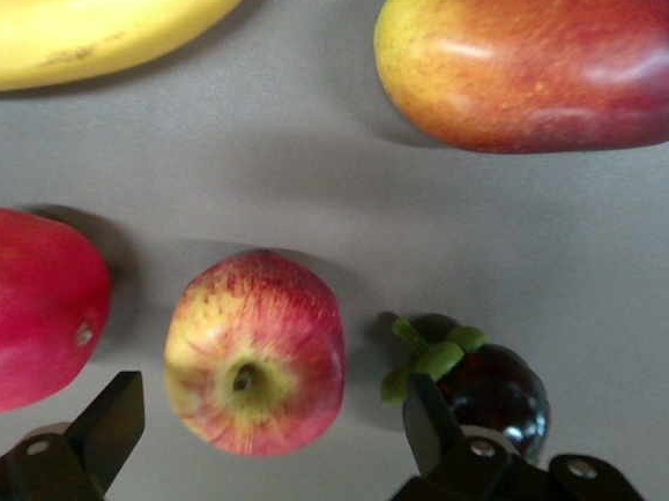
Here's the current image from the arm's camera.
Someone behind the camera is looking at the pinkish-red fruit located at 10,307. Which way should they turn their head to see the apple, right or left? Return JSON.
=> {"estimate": "right"}
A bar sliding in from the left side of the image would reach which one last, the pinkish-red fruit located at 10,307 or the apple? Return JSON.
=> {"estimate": "the apple"}
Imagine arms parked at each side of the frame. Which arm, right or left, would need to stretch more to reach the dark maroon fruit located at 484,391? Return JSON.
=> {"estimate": "left"}
